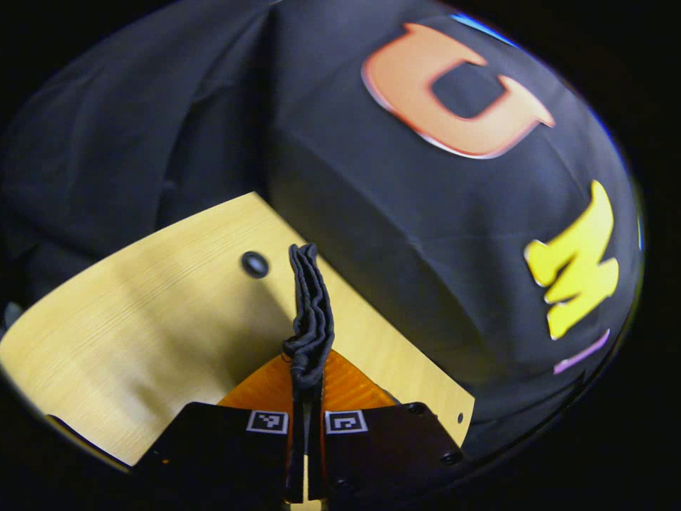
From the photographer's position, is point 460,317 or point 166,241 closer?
point 166,241

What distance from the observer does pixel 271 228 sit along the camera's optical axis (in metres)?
0.435

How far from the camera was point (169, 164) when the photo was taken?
37.9cm

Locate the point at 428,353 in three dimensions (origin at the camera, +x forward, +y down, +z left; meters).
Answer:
(0.508, 0.283, -0.234)

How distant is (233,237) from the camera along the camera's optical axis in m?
0.361

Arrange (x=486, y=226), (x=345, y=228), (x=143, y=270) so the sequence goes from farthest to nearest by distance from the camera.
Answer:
(x=345, y=228), (x=486, y=226), (x=143, y=270)

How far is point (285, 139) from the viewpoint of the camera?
32.8 centimetres

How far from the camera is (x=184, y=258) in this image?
274mm

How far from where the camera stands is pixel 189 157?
0.386 meters

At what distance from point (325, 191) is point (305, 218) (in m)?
0.079

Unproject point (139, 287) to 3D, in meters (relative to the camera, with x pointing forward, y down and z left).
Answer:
(0.201, 0.046, 0.251)

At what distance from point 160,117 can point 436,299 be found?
2.164 ft

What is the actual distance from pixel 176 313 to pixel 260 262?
17.2 centimetres

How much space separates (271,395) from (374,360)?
15.56 inches

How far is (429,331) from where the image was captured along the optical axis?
45.8 cm

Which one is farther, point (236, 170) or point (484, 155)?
point (236, 170)

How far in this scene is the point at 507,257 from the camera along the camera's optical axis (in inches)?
11.94

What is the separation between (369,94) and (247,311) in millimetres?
405

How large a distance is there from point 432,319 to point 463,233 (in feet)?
0.730

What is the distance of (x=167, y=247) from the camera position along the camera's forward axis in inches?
10.32

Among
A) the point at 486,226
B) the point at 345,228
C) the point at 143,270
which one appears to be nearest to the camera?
the point at 143,270

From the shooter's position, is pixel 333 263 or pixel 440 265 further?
pixel 333 263

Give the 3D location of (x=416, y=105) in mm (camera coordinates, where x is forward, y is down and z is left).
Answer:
(239, -236, -115)
